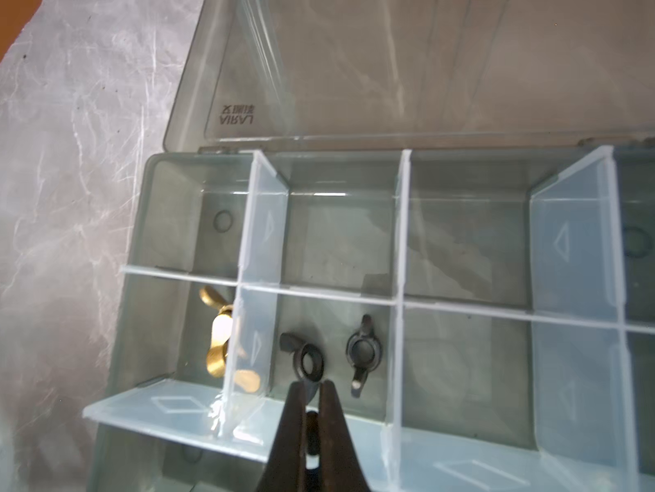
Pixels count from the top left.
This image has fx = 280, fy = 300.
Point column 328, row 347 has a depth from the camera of 17.1 centimetres.
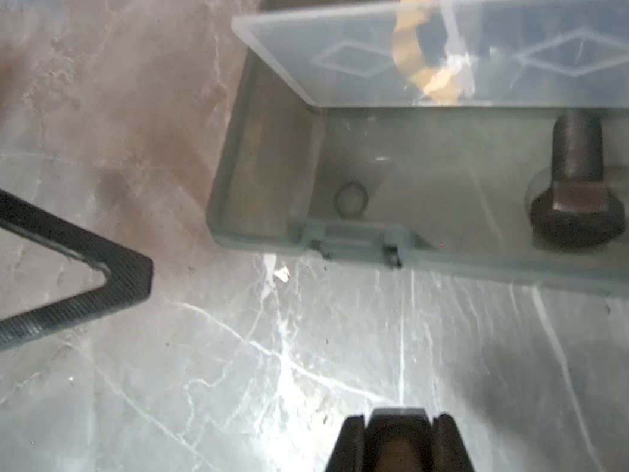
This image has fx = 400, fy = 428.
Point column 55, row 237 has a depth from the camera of 16.7 centimetres.
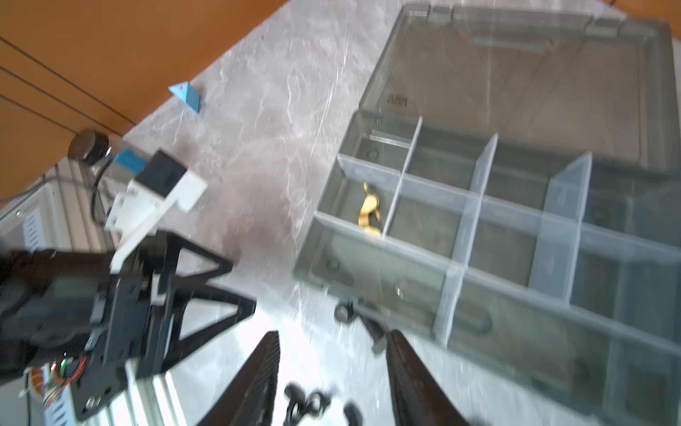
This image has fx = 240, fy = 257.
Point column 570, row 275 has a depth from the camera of 18.5 centimetres.
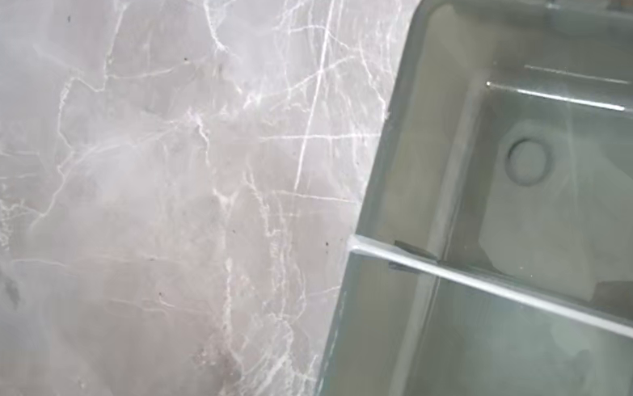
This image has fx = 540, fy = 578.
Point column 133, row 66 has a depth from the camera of 26.3 centimetres.
